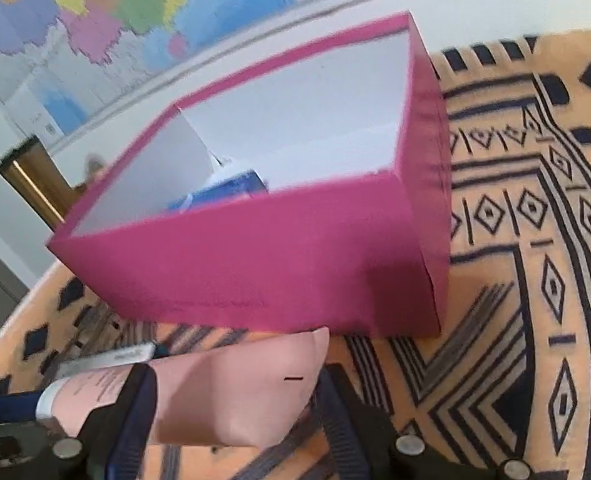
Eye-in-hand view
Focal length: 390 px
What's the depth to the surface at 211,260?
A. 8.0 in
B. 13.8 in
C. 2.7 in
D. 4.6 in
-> A
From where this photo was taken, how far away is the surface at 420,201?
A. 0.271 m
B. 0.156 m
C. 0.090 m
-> B
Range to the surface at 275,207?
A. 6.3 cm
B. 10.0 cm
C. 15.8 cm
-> C
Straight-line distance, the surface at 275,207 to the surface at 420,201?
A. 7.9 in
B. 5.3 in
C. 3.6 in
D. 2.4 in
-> D
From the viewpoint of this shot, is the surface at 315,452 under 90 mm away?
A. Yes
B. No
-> B
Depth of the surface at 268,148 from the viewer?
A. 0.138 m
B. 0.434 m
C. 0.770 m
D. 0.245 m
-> B
